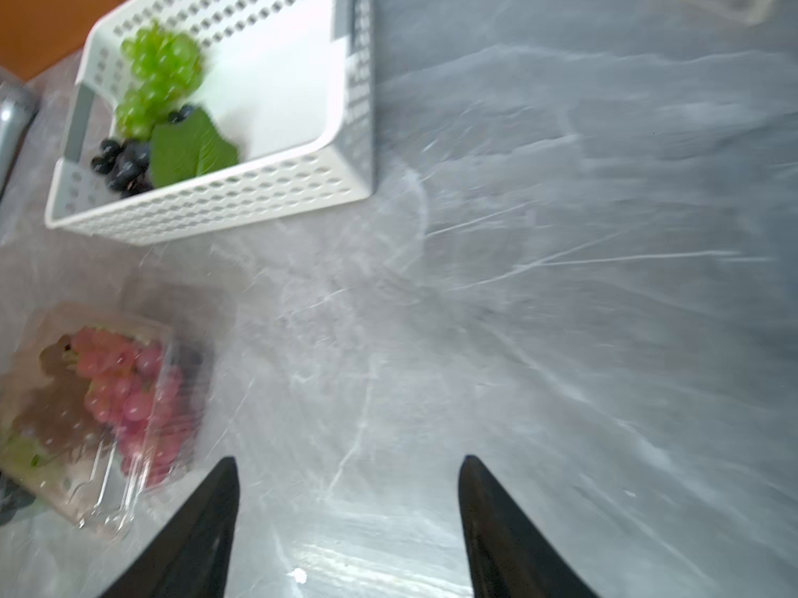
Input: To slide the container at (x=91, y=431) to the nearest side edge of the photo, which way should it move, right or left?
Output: Left.
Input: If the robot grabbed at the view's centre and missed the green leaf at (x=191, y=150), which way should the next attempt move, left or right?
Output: Left.
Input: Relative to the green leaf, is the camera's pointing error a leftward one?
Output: No.
